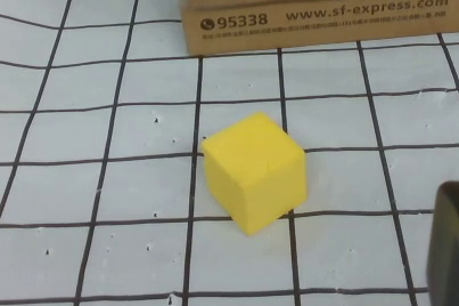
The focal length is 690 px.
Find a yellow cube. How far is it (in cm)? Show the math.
Pixel: (253, 169)
Endpoints: (229, 127), (283, 214)
Size in the image = √((283 - 229)² + (214 - 127)²) = 102 px
True size ≈ 4.6 cm
Distance = focal length × true size / size in the image = 690 × 4.6 / 102 = 31.1 cm
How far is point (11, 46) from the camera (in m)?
0.417
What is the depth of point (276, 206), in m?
0.305
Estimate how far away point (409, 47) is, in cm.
38.8
